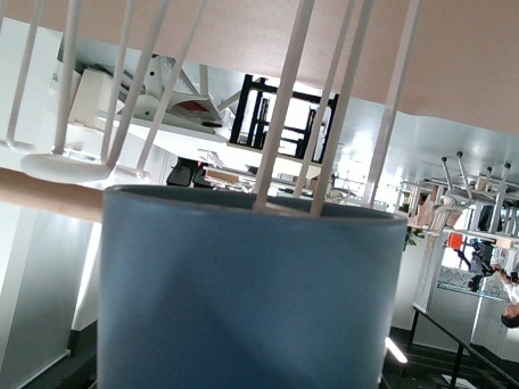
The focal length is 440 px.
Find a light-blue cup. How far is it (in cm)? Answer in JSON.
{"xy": [245, 319], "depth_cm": 8.4}
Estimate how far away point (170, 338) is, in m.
0.086
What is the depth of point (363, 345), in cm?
9.7
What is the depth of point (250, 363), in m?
0.085
